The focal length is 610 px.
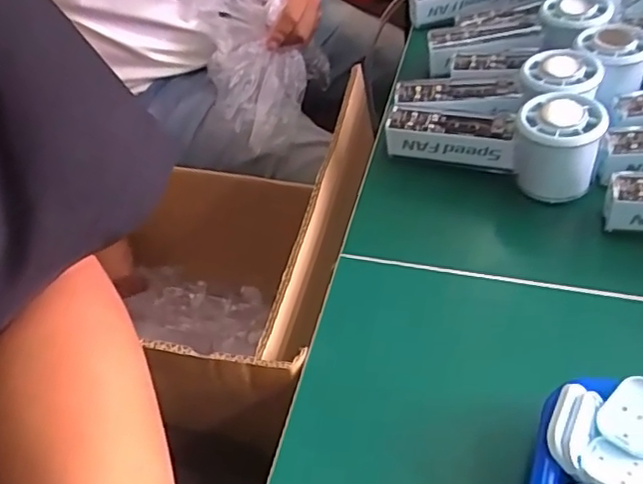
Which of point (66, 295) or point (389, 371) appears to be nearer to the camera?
point (66, 295)

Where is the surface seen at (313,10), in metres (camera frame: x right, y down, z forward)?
(-0.011, -0.287, 0.759)

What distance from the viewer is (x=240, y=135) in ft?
2.513

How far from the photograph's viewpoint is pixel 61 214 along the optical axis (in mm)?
247

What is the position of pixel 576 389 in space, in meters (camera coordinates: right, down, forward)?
(0.124, 0.071, 0.296)

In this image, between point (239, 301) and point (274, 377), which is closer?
point (274, 377)

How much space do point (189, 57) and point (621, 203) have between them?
0.583 meters

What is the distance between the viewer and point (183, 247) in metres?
0.817

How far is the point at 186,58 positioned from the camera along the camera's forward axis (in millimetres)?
793

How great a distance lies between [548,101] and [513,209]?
8.3 centimetres

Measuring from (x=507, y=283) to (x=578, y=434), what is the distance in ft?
0.410

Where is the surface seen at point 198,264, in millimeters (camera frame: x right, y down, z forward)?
(-170, 31, 842)

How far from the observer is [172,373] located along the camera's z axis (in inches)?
14.84

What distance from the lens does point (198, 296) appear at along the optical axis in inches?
34.96

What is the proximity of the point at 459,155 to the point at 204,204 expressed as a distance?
402 mm

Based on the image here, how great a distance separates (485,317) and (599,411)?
0.104 metres

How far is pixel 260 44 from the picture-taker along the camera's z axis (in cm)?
74.6

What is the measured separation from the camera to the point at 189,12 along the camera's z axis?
0.748 metres

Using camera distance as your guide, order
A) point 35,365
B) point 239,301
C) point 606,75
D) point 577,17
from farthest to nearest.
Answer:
point 239,301 > point 577,17 > point 606,75 > point 35,365

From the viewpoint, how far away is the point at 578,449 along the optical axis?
0.923 feet

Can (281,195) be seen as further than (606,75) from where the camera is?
Yes

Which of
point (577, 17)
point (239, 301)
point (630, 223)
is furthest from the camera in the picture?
point (239, 301)

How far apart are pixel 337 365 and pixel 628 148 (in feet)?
0.828
